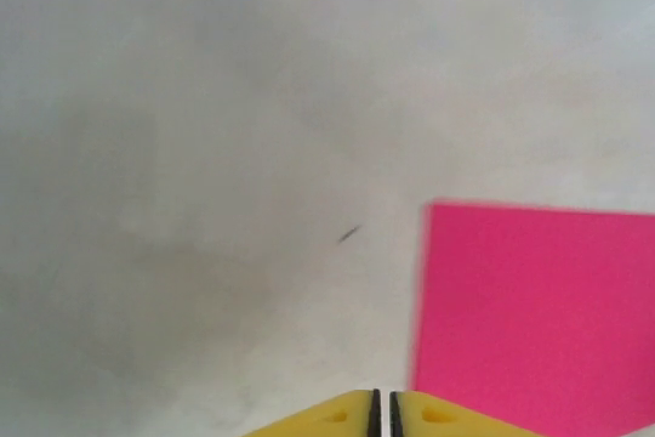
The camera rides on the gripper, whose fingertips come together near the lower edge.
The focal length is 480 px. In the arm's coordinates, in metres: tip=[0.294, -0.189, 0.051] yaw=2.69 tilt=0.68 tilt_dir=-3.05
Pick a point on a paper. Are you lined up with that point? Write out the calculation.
Paper: at (570, 313)
Going straight down, the gripper lands at: (309, 363)
Gap right in the picture ≈ 0.104 m
Gap up in the picture ≈ -0.003 m
Picture right, in the arm's axes = (cos(yaw), sin(yaw)) = (cos(2.69), sin(2.69)) = (-0.900, 0.436)
Picture up, in the arm's axes = (-sin(yaw), cos(yaw)) = (-0.436, -0.900)
Move = gap right × picture right + gap up × picture up = 0.104 × (-0.900, 0.436) + (-0.003) × (-0.436, -0.900) = (-0.092, 0.048) m
Goal = tip + move = (0.294, -0.189) + (-0.092, 0.048) = (0.202, -0.141) m
Distance to move = √((-0.092)² + 0.048²) = 0.104 m
Lined up (within 0.02 m)? 0.104 ≥ 0.02, so no
